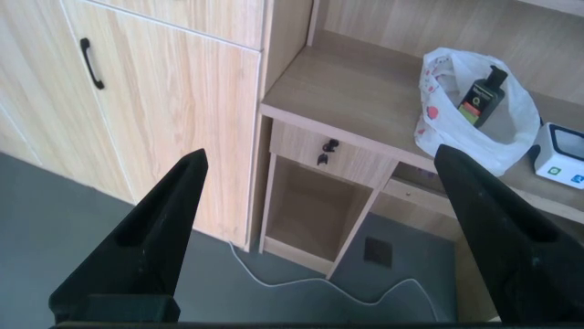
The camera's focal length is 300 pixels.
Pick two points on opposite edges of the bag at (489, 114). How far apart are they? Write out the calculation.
True size ≈ 21.1 cm
Edges: (421, 93), (537, 130)
Apparent size = sqrt((537 - 421)^2 + (130 - 93)^2) = 122 px
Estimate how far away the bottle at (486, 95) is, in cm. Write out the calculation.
True size ≈ 6.0 cm
Edges: (472, 85), (497, 104)
Apparent size = sqrt((497 - 472)^2 + (104 - 85)^2) = 31 px
Distance from the camera = focal length * true size / apparent size = 300 * 6.0 / 31 = 58.1 cm
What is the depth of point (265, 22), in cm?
47.5
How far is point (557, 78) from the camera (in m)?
0.735
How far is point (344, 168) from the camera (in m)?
0.628
